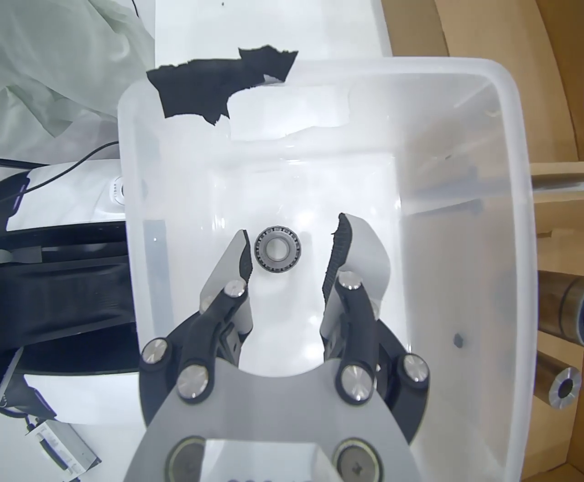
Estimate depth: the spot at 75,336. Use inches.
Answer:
17.5 inches
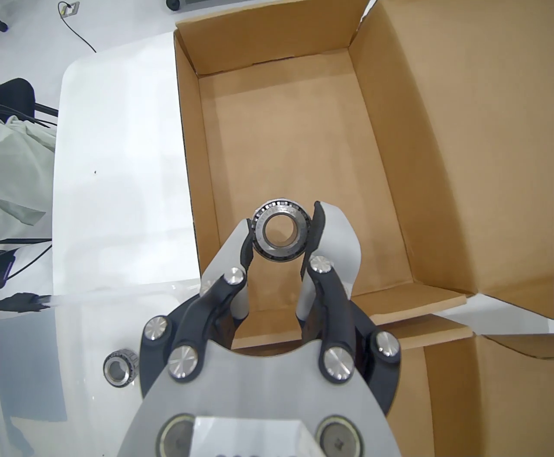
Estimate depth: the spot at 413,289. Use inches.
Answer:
7.6 inches
